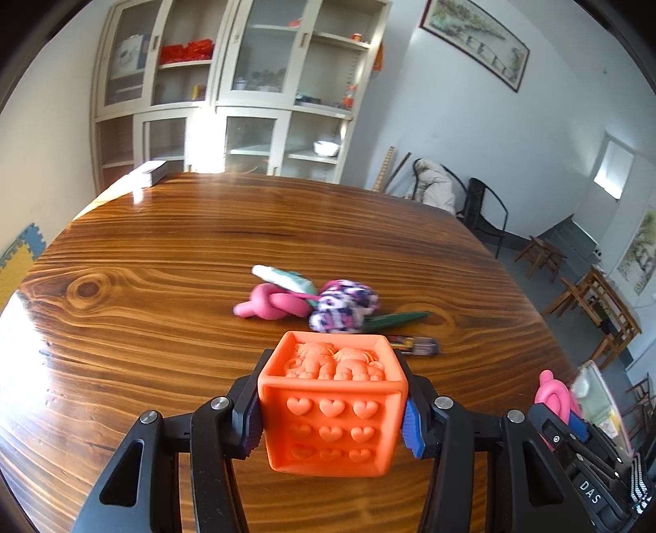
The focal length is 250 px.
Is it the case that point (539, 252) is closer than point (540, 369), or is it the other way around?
point (540, 369)

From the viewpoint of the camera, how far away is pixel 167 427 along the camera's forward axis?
0.205ft

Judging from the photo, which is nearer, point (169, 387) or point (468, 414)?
point (468, 414)

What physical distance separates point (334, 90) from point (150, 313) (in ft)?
5.844

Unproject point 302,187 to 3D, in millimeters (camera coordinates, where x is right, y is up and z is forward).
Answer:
(-71, 247, 579)

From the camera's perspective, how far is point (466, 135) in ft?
5.860

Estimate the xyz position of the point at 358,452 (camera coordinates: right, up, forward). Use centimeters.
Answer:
(1.0, -6.2, 8.2)

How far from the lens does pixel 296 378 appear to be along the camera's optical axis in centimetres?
8.1

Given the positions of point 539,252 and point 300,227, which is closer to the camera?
point 300,227

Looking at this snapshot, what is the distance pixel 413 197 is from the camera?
1.785 m

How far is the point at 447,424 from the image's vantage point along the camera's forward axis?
6.4 cm

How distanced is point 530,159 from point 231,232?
11.065 ft

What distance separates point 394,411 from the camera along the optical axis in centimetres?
7.9

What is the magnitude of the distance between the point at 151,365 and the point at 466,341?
382mm

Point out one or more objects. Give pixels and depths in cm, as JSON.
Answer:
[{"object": "pale packet", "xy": [282, 278], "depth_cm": 26.0}, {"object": "spotted plush", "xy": [342, 305], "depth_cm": 22.7}, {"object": "green pen", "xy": [395, 320], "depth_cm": 28.8}, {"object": "table", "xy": [164, 287], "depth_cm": 25.5}, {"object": "orange cube", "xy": [334, 403], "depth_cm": 7.8}]

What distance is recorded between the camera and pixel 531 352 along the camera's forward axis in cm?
33.2

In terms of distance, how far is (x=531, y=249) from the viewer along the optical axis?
2768 millimetres

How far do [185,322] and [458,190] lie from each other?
253.4 cm
